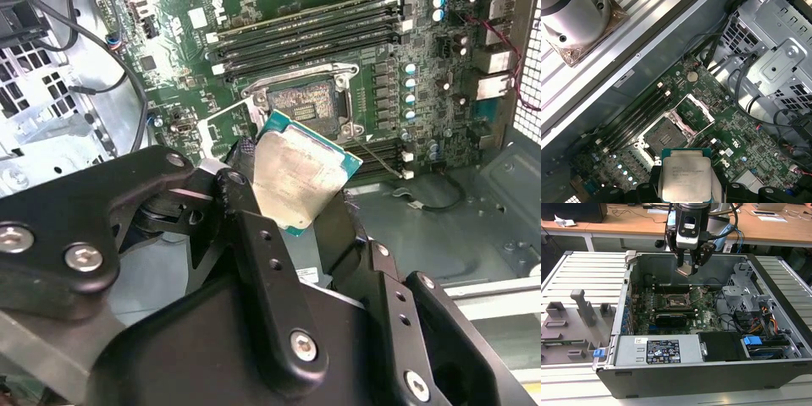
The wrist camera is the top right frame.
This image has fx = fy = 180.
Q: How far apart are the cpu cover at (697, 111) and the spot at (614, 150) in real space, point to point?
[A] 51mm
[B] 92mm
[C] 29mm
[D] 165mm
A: D
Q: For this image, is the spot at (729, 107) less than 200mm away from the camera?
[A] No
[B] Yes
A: A
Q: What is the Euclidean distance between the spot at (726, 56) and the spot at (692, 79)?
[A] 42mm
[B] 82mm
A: B
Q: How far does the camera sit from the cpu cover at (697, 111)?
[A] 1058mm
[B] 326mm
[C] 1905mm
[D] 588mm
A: B
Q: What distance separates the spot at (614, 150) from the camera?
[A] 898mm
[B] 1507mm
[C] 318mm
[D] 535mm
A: C
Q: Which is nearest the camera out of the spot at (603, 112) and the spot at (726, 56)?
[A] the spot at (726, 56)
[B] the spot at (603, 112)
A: B
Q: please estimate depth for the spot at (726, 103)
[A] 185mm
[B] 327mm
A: B
